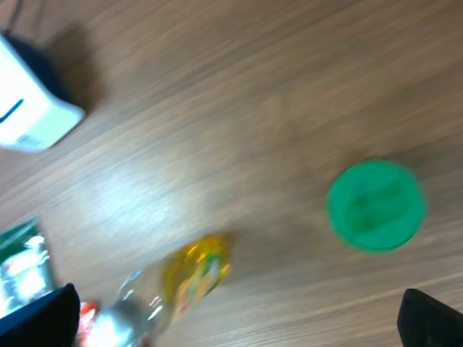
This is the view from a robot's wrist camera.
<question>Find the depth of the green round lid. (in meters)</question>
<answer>0.275 meters or so.</answer>
